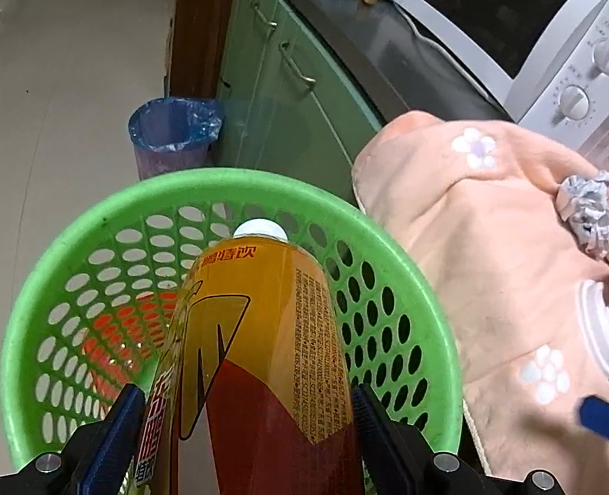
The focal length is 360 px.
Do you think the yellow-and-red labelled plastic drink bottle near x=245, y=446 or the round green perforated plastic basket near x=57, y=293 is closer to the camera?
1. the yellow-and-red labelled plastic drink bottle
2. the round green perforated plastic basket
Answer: 1
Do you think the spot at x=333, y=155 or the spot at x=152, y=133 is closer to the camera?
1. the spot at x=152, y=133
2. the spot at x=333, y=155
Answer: 2
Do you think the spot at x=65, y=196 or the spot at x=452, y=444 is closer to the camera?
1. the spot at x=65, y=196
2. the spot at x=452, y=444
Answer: 2
